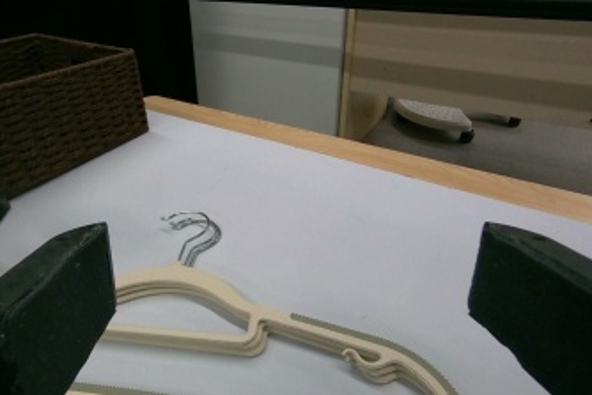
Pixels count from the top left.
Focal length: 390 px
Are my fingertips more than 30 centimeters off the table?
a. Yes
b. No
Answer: b.
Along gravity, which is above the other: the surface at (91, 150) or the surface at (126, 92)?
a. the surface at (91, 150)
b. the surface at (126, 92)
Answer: b.
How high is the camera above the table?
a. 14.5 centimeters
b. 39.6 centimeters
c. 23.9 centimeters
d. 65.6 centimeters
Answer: c.
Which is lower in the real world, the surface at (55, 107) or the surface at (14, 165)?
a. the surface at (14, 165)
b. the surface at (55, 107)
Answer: a.
